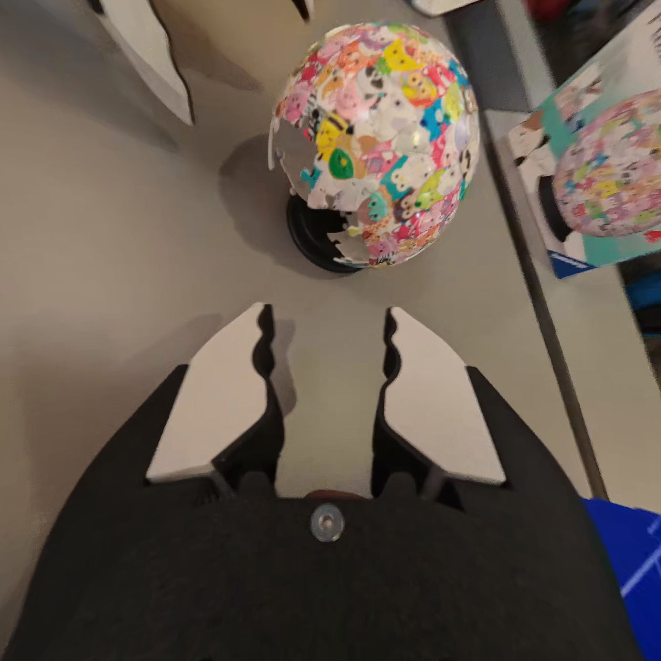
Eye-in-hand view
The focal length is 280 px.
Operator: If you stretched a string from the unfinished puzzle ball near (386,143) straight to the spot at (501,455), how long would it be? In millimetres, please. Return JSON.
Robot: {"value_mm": 129}
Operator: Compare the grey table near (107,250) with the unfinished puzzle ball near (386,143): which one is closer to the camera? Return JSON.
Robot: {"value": "unfinished puzzle ball"}
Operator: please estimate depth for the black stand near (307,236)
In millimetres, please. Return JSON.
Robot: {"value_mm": 228}
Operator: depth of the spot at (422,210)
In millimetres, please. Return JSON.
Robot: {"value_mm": 145}
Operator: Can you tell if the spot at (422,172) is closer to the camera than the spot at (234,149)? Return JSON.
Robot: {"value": true}
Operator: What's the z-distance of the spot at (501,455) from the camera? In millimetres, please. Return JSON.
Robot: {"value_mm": 64}
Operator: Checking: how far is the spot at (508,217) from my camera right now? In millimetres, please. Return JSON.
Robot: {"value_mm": 324}
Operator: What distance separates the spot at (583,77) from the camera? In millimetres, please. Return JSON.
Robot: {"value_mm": 271}
